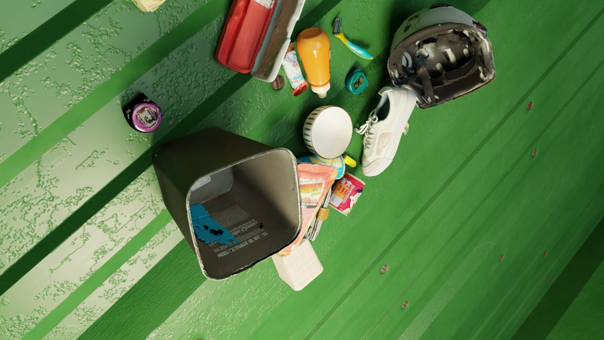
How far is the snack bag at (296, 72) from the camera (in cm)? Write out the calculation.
Edges: (289, 45), (305, 90)
Physical span ≈ 9.8 cm
Span in the image = √((305 − 289)² + (90 − 45)²) = 48 px
Focal length ≈ 430 px
Distance = focal length × physical span ÷ span in the image = 430 × 9.8 ÷ 48 = 87.8 cm
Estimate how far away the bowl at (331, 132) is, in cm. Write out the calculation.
Edges: (328, 105), (328, 159)
Physical span ≈ 11.8 cm
Span in the image = 159 − 105 = 54 px
Distance = focal length × physical span ÷ span in the image = 430 × 11.8 ÷ 54 = 94.0 cm
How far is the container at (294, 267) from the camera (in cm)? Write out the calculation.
Edges: (276, 254), (296, 291)
Physical span ≈ 9.9 cm
Span in the image = √((296 − 276)² + (291 − 254)²) = 42 px
Distance = focal length × physical span ÷ span in the image = 430 × 9.9 ÷ 42 = 101.4 cm
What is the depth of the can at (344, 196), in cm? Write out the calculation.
Edges: (355, 176), (335, 209)
Physical span ≈ 9.5 cm
Span in the image = √((355 − 335)² + (209 − 176)²) = 39 px
Distance = focal length × physical span ÷ span in the image = 430 × 9.5 ÷ 39 = 104.7 cm
